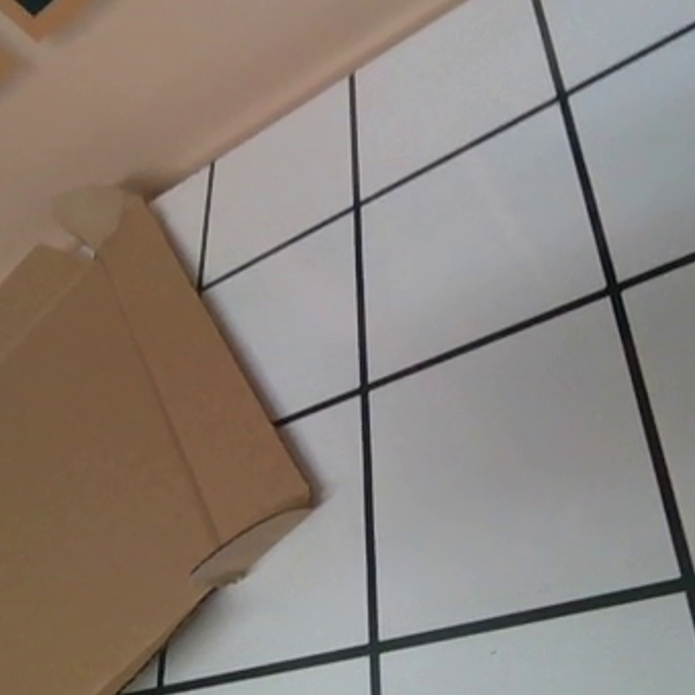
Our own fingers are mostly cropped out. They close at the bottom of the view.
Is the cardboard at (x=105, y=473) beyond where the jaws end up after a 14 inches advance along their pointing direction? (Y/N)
N
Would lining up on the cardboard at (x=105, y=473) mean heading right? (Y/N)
N
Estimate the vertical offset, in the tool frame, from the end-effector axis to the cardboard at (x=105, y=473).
5.7 inches down
